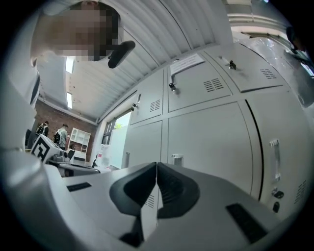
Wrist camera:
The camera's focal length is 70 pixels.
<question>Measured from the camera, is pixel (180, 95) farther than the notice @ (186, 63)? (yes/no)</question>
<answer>no</answer>
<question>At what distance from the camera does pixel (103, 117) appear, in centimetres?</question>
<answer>That's 316.6 cm.</answer>
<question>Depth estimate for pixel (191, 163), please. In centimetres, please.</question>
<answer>Around 19.8 cm.</answer>
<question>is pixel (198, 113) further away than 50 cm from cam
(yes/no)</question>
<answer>no</answer>
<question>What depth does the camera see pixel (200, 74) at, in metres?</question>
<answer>Around 0.282 m.</answer>
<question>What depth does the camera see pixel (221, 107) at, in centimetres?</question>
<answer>It's 19.2 cm away.</answer>
